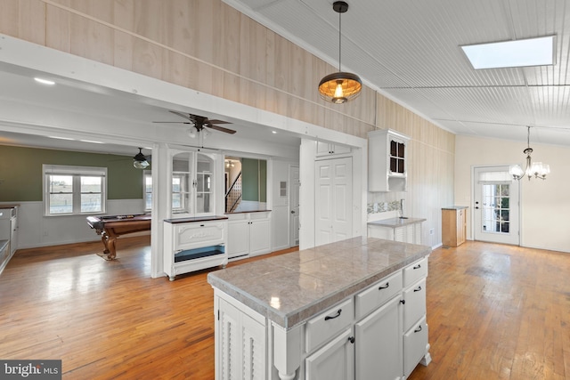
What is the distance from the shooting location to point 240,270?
63.5 inches

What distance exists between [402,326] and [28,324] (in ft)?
11.9

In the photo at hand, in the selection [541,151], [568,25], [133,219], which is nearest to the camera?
[568,25]

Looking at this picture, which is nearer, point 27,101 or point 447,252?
point 27,101

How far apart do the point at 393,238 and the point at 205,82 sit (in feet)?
10.5

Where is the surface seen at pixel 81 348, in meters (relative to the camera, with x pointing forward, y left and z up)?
(2.34, 1.82, -1.42)

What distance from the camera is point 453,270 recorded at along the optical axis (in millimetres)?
4535

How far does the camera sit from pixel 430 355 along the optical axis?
7.36 ft

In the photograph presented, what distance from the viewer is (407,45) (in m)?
2.47

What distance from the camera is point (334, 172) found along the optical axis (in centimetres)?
409

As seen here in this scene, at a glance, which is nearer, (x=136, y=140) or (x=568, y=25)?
(x=568, y=25)

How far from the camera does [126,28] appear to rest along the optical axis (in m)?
1.63

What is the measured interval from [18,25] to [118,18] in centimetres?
49

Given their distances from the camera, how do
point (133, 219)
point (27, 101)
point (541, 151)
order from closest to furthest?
point (27, 101)
point (133, 219)
point (541, 151)

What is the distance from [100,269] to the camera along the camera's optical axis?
4.67 m

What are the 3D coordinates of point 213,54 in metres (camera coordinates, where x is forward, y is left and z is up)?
(2.07, 0.57, 1.07)

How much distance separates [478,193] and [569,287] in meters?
3.83

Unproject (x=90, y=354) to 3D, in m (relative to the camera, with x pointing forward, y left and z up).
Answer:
(2.26, 1.68, -1.42)

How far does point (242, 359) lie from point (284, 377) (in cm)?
32

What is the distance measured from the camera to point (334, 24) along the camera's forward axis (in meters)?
2.39

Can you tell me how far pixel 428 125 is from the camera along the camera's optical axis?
19.4ft

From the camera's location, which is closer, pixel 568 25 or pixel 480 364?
pixel 568 25

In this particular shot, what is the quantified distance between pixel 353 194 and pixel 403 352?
7.40ft
